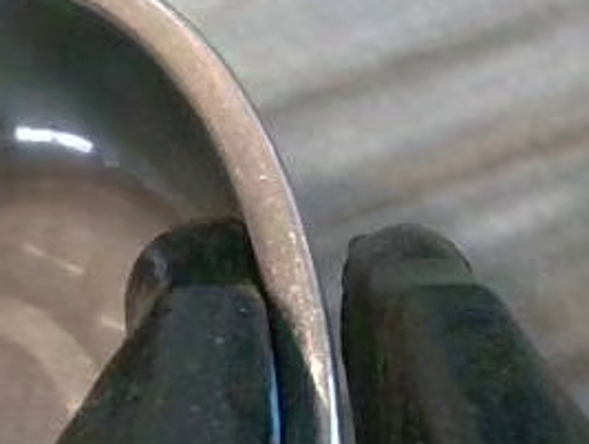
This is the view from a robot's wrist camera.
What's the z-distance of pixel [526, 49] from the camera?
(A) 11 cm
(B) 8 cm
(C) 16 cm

(C)

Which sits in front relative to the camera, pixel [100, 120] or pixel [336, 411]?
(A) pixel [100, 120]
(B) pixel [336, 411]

(B)

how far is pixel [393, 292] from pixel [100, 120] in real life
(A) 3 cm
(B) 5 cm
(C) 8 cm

(C)

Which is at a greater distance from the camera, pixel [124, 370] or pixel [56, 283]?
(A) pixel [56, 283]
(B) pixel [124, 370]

(A)

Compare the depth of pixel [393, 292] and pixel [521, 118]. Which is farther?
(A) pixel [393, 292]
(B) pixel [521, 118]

(B)

